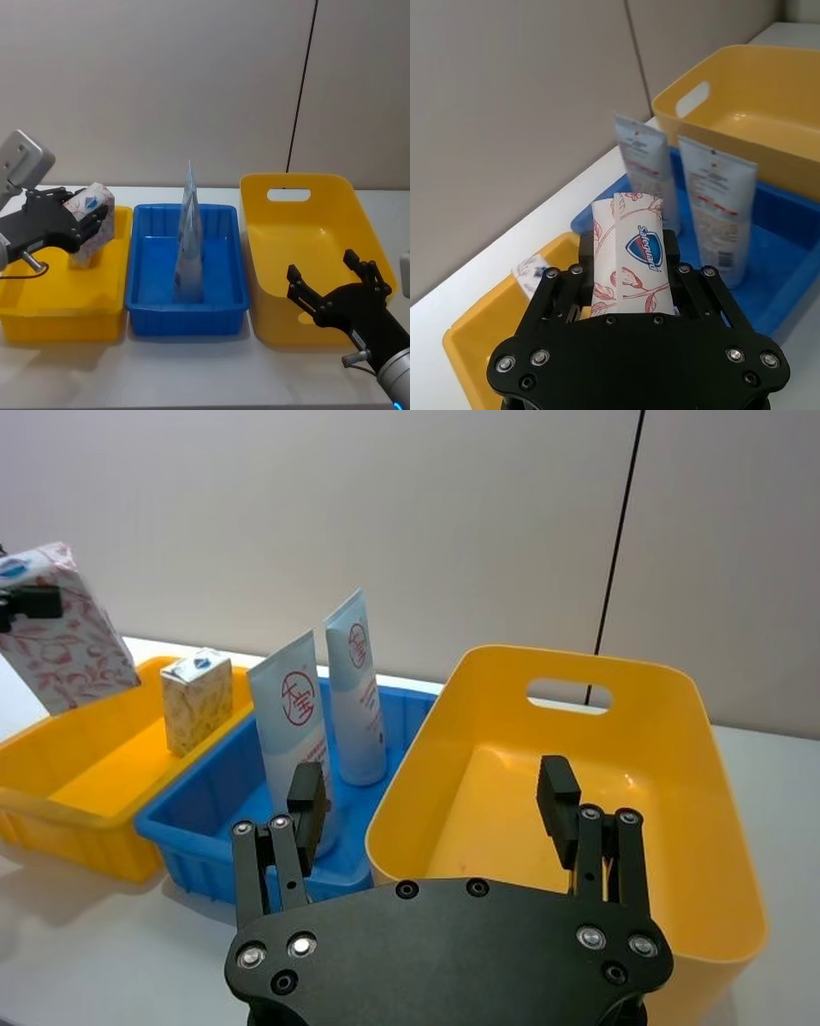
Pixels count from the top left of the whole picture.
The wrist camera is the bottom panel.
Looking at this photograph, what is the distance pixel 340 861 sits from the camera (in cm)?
41.0

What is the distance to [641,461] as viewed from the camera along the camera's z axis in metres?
0.491

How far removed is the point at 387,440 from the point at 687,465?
0.307 m

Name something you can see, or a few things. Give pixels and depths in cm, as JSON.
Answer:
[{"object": "pale-blue tubes", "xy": [296, 743], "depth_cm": 35.3}, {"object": "blue bin", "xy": [212, 803], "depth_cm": 41.9}]

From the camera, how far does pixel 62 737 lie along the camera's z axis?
18.65 inches

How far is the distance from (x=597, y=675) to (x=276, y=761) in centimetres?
30.8

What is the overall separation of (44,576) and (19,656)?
65mm

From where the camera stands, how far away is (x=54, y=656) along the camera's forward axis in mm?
354

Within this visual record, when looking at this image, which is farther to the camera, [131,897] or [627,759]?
[627,759]

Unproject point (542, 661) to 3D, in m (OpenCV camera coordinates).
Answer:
(0.126, -0.052, 0.485)

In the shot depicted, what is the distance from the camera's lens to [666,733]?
0.455 m

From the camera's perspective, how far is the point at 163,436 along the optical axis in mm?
619

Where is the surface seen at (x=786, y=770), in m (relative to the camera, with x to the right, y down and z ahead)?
(0.389, 0.057, 0.517)

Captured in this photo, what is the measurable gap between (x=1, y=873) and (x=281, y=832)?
1.295 feet

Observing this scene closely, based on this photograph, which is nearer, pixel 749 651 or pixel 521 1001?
pixel 521 1001

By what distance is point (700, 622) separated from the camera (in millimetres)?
550

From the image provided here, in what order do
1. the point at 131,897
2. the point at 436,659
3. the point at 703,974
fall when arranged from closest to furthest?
the point at 703,974 → the point at 131,897 → the point at 436,659

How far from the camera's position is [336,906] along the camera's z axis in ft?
0.393
